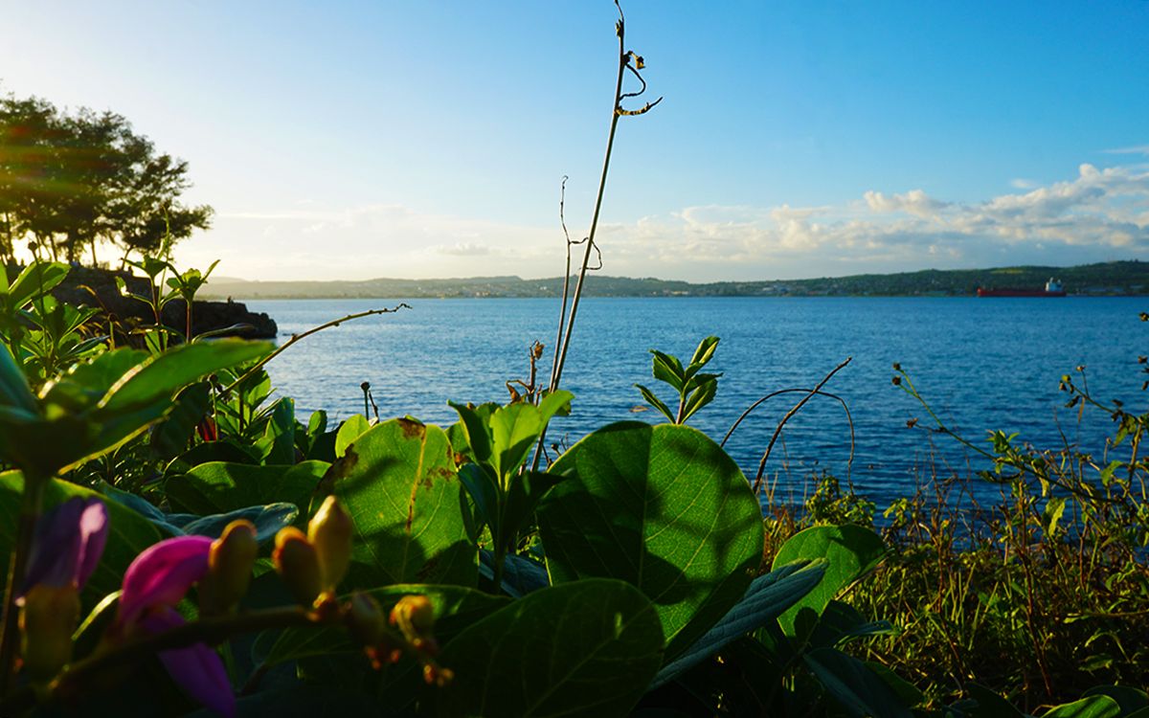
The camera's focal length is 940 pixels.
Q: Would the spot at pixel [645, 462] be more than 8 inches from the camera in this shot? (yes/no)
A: Yes
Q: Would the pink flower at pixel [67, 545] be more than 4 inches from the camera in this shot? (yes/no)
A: Yes
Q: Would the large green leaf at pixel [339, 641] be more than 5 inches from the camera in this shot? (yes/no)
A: Yes
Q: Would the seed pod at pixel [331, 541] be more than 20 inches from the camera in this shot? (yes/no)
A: No
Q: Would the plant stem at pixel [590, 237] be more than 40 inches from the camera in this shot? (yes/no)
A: No
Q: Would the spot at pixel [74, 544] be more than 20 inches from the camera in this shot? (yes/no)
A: No
